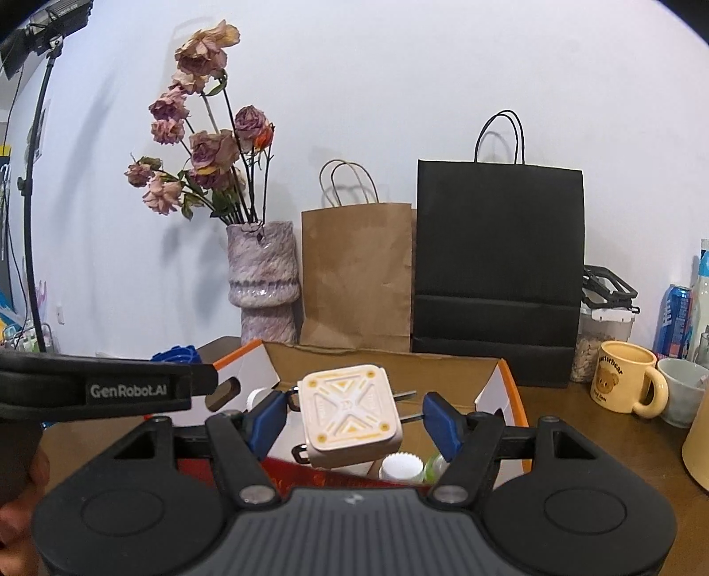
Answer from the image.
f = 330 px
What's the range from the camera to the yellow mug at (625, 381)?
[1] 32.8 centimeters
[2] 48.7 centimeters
1

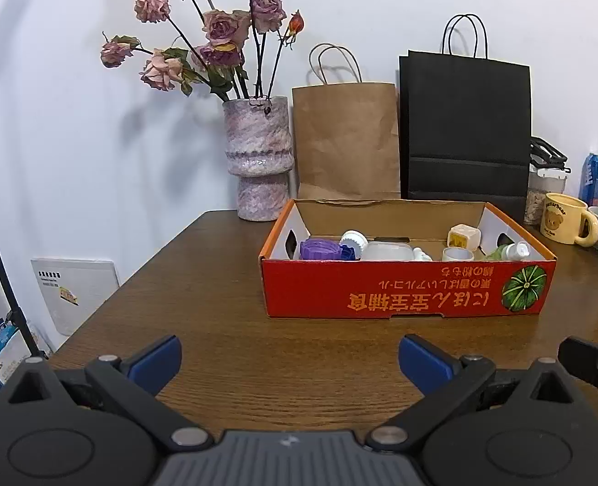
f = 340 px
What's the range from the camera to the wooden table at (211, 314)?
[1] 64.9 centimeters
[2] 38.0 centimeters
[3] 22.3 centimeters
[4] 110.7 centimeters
2

